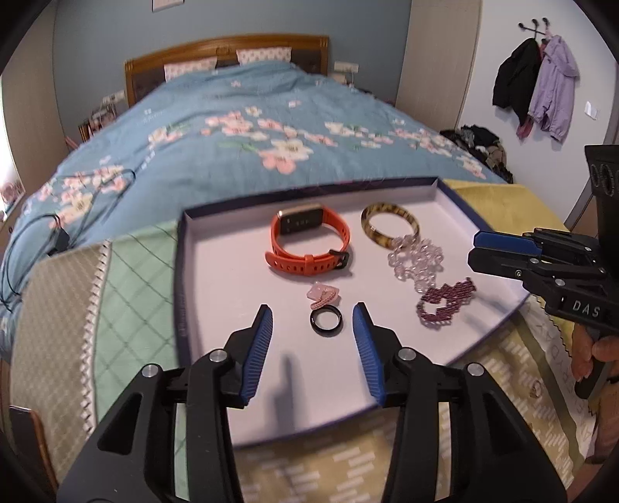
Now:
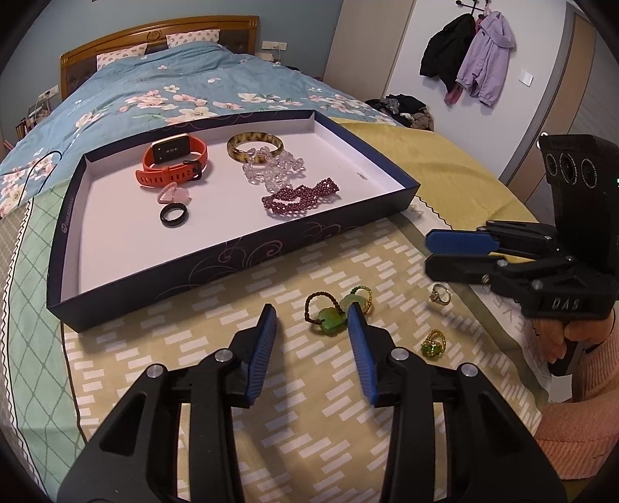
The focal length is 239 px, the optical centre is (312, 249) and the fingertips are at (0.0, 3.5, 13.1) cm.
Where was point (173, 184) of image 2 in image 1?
[320, 280]
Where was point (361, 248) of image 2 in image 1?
[490, 354]
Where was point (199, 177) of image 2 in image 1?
[342, 266]
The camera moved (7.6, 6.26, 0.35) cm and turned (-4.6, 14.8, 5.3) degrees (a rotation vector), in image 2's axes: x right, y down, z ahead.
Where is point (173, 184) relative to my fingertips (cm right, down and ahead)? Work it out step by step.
Match in image 1: (320, 280)
Lens distortion: too large to triangulate
Depth by eye: about 16.8 cm
Right of the camera: about -11.4 cm
Down from the camera: about -5.4 cm
From the fingertips = (right, down, depth) - fingertips = (-11.4, -5.4, 16.8) - (0.0, 3.5, 13.1) = (-11.4, -8.9, 3.7) cm
If I closed now, would that point be between the fingertips? no
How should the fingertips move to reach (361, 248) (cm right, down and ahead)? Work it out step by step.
Match in image 1: (490, 354)
Lens distortion: too large to triangulate
Depth by eye: about 17.8 cm
Right of the camera: about 3.8 cm
Down from the camera: about 0.0 cm
From the fingertips = (right, down, depth) - fingertips = (3.8, 0.0, 17.8) - (0.0, 3.5, 13.1) = (3.8, -3.5, 4.7) cm
If I closed now, would that point be between the fingertips? no
